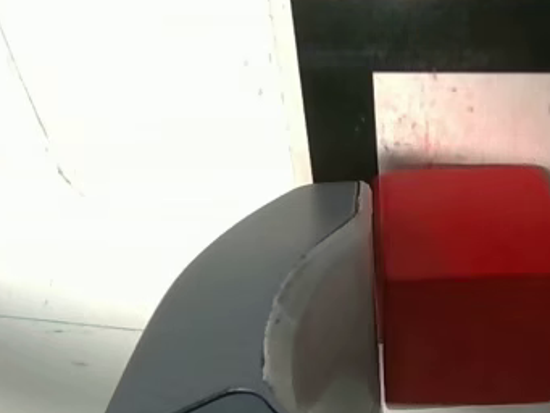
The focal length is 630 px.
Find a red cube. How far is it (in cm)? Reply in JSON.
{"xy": [481, 279], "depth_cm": 11.8}
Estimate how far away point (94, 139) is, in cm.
17.7
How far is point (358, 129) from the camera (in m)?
0.16
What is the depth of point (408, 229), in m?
0.13
